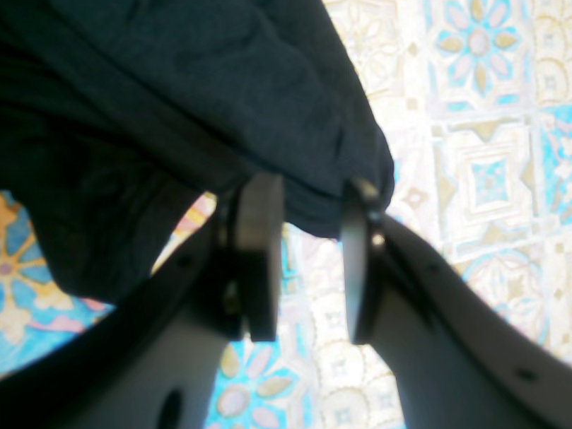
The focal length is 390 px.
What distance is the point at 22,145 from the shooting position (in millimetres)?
160

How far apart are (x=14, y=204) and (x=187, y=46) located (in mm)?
103

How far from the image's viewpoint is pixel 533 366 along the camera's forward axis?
2.12 inches

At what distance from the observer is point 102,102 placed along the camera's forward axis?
172 mm

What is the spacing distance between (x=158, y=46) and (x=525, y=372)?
18.3cm

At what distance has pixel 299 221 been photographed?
19.9cm

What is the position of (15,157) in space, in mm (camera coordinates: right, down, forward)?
(-107, -22, 159)

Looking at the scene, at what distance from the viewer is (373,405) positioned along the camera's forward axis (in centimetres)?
22.2

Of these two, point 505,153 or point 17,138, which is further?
point 505,153

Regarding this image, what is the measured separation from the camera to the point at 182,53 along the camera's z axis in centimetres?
18.0

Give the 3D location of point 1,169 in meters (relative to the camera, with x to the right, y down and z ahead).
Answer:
(-0.111, -0.018, 0.158)

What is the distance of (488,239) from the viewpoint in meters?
0.25

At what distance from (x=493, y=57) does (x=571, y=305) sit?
184 millimetres

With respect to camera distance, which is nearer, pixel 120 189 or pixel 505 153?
pixel 120 189

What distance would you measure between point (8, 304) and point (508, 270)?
28.2cm

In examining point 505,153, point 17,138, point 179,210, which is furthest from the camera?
point 505,153

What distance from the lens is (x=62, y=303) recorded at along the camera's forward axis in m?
0.18

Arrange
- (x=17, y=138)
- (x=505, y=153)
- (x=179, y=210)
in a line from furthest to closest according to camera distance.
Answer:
1. (x=505, y=153)
2. (x=179, y=210)
3. (x=17, y=138)

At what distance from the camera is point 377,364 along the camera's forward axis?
8.79 inches

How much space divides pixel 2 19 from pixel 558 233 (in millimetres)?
338

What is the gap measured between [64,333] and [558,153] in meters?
0.32

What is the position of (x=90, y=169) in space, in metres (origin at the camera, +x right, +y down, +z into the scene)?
(-0.086, -0.020, 0.177)
